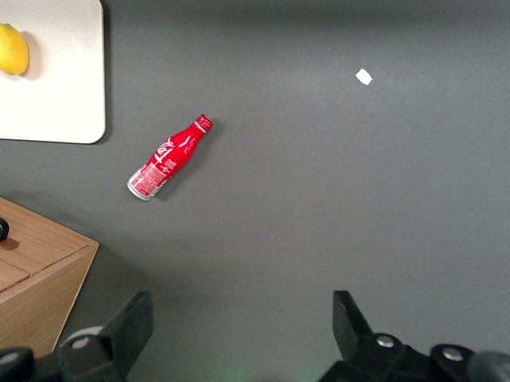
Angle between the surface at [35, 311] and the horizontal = 90 degrees
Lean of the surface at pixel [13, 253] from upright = 1 degree
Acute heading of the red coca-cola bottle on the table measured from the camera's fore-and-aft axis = 41 degrees
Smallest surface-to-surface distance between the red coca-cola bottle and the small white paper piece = 27.8cm
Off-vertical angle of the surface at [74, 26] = 90 degrees
